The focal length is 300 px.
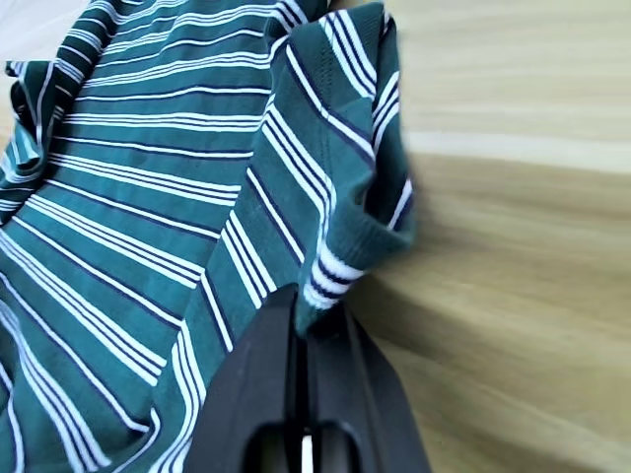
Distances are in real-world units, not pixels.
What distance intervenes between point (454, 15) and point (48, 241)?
278 mm

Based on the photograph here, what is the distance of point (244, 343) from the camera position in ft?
0.22

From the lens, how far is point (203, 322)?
0.382ft

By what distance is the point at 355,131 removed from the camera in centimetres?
10.6

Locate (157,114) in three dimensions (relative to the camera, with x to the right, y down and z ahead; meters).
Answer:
(-0.099, -0.089, 0.189)

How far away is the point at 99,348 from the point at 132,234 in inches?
2.44

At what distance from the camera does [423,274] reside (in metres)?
0.10

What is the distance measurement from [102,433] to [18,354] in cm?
9.0

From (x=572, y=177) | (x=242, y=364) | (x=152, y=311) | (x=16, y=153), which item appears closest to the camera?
(x=242, y=364)

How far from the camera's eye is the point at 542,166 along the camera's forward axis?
0.298 feet

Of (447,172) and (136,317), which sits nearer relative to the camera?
(447,172)

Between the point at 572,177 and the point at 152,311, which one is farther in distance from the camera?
the point at 152,311

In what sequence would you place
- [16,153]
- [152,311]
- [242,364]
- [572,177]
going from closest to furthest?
[242,364], [572,177], [152,311], [16,153]

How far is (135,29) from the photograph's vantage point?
249 millimetres

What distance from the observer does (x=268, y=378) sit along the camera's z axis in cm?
6.2

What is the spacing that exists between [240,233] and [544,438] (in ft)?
0.38

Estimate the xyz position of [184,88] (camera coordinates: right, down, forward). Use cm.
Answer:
(-7.5, -9.7, 17.3)

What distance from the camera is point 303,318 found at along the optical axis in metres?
0.07

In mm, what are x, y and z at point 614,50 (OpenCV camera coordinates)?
(92, -63, 89)

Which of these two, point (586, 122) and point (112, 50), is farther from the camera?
point (112, 50)

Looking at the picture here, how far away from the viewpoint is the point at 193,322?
11.9cm

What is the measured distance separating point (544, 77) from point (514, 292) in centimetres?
7.1

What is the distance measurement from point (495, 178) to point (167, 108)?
0.18m
